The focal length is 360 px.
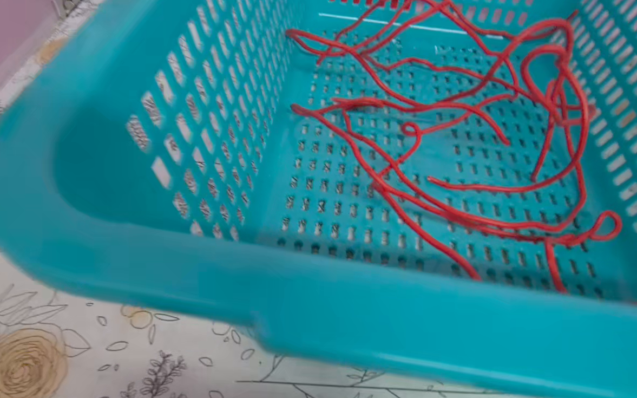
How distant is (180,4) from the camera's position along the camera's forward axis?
5.19 inches

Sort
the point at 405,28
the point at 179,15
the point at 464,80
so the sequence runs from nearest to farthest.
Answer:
the point at 179,15 < the point at 464,80 < the point at 405,28

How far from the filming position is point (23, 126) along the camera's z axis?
0.077 m

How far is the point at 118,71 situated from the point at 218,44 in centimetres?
6.9

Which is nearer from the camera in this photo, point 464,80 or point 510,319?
point 510,319

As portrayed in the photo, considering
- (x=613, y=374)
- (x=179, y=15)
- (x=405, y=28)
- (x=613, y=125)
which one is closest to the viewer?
(x=613, y=374)

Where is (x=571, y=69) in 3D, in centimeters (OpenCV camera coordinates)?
(18.0, -8.3, 28.3)

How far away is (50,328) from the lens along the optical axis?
0.151 metres

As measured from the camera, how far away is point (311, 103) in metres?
0.267

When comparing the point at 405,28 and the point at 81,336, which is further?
the point at 405,28

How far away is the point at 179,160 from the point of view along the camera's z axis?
0.412 feet

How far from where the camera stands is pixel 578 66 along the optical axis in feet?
0.912

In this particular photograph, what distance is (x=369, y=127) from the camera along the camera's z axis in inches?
9.91

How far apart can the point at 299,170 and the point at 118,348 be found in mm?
129

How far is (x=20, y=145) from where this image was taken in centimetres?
7.3

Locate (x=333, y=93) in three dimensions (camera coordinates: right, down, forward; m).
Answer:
(0.009, -0.067, 0.272)

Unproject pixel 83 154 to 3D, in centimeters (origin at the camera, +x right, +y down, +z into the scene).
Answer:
(-5.3, -0.9, 8.2)

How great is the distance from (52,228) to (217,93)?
0.348 feet

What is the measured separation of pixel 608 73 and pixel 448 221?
0.478 ft

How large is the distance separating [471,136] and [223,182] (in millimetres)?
174

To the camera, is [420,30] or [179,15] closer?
[179,15]

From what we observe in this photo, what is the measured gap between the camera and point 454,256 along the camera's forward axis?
18.9 centimetres

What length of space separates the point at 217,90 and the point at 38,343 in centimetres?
12.8
